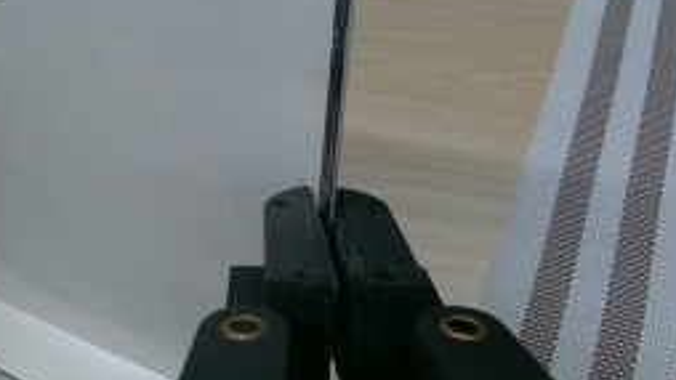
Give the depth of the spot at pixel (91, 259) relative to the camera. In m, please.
approx. 0.164 meters
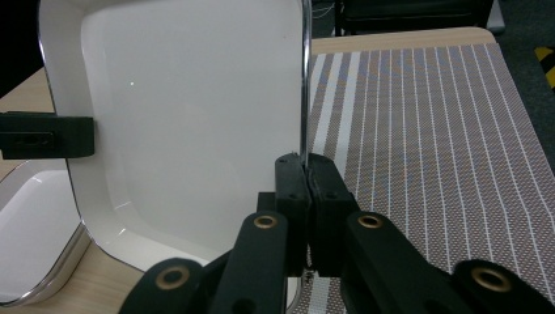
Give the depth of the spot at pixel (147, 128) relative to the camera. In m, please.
approx. 0.170 meters
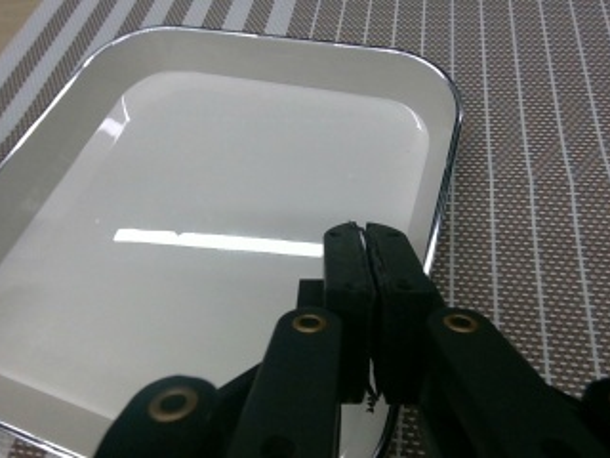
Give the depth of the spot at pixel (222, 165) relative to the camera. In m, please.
approx. 0.158 meters
